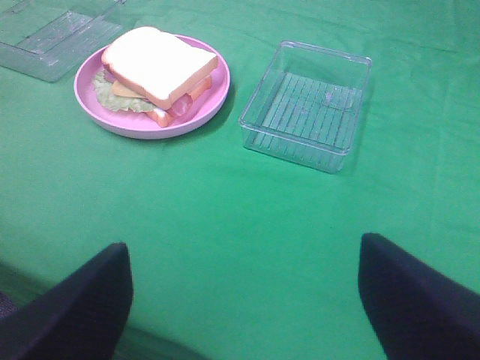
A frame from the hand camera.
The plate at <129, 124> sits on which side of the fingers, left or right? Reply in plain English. In this image, the plate at <129, 124> sits on the gripper's left.
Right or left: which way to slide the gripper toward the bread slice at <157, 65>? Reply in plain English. To reach the bread slice at <157, 65>, the hand has to go left.
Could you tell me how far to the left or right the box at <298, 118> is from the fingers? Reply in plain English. The lateral offset of the box at <298, 118> from the gripper fingertips is 8.9 cm to the right.
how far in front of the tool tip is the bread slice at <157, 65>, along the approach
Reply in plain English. For the fingertips to be even with the bread slice at <157, 65>, the arm must advance 40.3 cm.
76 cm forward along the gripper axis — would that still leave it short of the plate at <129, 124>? No
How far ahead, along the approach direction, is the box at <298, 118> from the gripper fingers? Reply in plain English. The forward distance from the fingertips along the approach axis to the box at <298, 118> is 39.5 cm.
